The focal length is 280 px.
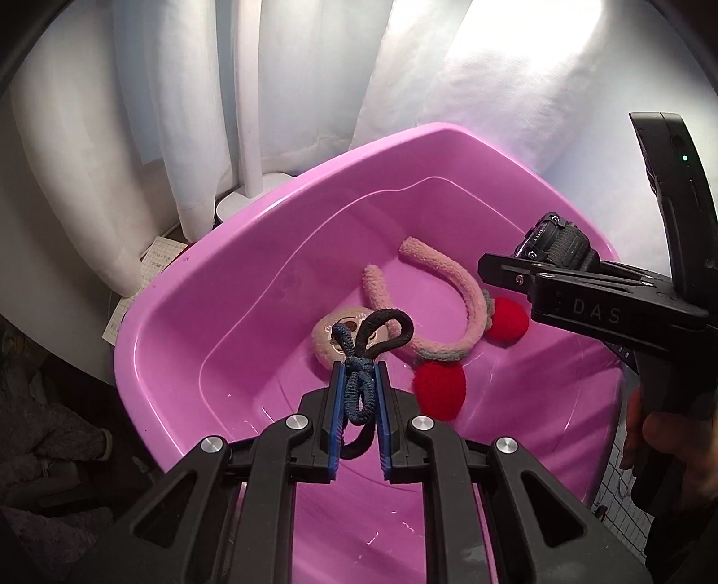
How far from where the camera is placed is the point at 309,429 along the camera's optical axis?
0.075 m

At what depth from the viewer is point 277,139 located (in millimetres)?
330

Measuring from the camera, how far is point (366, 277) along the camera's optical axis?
0.315m

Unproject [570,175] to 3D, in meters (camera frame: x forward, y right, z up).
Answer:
(0.229, 0.249, 0.147)

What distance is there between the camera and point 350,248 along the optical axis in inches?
9.82

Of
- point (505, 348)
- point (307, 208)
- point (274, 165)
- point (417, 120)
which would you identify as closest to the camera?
point (307, 208)

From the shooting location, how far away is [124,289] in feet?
0.878

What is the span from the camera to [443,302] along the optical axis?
0.346 meters

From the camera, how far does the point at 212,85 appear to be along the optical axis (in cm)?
19.9

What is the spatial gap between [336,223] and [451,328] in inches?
8.02

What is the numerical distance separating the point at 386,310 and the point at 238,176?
1.130 ft

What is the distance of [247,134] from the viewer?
28.4 centimetres

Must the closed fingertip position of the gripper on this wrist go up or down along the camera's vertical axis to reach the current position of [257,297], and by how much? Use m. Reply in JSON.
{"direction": "up", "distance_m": 0.037}

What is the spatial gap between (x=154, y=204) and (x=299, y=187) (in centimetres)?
31.0

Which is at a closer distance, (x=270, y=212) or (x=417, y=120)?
(x=270, y=212)

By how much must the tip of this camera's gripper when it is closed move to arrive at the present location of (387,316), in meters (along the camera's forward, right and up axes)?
(0.008, 0.015, 0.026)

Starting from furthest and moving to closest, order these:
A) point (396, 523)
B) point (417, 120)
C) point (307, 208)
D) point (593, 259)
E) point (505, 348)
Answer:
1. point (505, 348)
2. point (417, 120)
3. point (396, 523)
4. point (307, 208)
5. point (593, 259)

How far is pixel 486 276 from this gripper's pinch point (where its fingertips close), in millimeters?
91

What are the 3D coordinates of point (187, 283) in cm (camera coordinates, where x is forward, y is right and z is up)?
(11.2, -8.1, 0.8)

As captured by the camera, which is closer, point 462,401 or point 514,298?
point 462,401

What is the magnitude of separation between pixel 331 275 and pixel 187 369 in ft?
0.501

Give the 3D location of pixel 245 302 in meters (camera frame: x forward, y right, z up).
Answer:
(0.164, -0.072, -0.001)

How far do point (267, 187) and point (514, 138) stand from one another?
1.130 feet

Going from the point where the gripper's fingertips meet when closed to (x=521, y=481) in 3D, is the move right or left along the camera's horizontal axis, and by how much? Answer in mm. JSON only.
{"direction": "right", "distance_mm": 40}

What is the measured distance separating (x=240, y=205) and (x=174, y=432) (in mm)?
356

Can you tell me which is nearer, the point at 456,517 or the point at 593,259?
the point at 456,517

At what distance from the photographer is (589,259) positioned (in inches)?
4.39
